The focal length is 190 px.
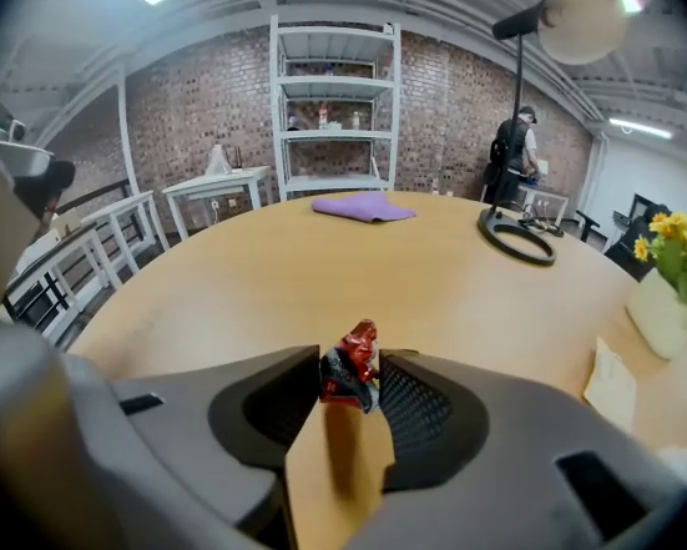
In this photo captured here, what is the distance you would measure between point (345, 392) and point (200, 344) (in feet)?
0.396

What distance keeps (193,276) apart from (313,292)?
0.539 ft

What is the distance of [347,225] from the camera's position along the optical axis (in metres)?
0.320

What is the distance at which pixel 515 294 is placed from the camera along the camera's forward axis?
0.522ft

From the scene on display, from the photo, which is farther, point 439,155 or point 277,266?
point 439,155

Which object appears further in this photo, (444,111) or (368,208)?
(444,111)

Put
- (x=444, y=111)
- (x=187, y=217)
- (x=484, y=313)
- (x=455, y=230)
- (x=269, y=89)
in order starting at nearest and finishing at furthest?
1. (x=484, y=313)
2. (x=455, y=230)
3. (x=269, y=89)
4. (x=444, y=111)
5. (x=187, y=217)

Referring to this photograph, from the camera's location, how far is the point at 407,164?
194.2 cm

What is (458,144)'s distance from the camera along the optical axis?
1813 millimetres

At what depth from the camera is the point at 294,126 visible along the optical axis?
119.6cm

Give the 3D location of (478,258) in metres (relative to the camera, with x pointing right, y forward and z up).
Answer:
(0.181, 0.220, 0.019)

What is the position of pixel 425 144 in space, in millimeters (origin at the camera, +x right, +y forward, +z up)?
(982, 1811, 1546)

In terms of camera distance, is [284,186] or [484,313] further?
[284,186]

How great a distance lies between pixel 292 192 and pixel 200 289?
2.082 m

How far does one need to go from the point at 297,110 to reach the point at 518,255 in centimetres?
221.9

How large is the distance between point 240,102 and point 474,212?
240.2 centimetres

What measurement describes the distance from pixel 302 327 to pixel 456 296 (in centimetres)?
14.5

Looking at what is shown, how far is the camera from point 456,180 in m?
2.092

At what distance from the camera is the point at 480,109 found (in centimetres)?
152.8

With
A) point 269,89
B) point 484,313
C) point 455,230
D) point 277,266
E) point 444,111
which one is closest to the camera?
point 484,313

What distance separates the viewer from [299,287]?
7.34 inches

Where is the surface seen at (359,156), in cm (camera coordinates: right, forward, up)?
(17.6, 184.4, 131.4)

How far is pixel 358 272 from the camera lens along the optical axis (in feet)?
0.671
